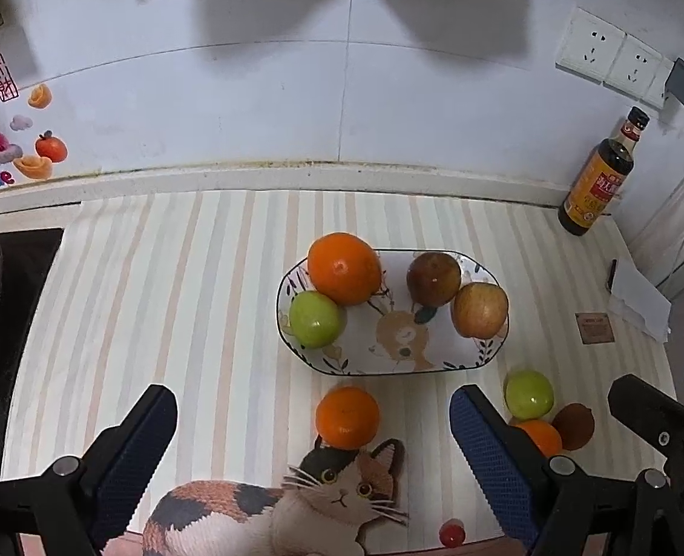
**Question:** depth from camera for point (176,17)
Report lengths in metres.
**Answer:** Looks like 0.295 metres.

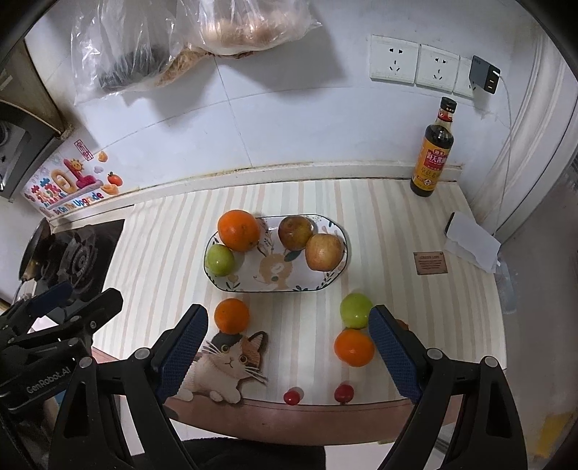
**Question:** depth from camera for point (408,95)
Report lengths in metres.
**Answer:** Looks like 0.319 metres.

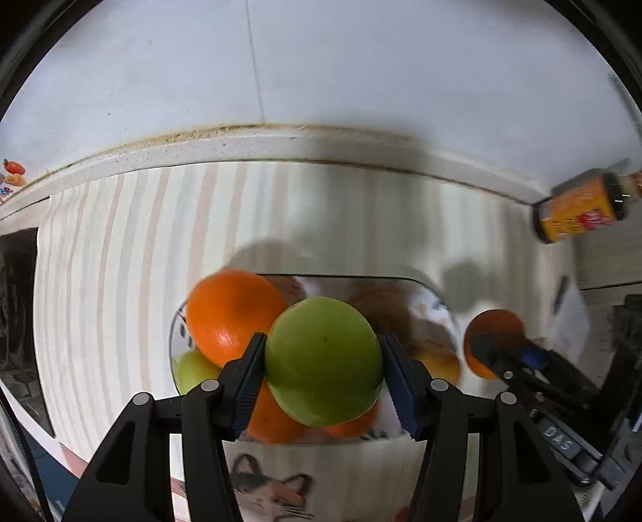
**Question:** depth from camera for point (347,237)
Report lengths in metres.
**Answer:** Looks like 0.240 metres.

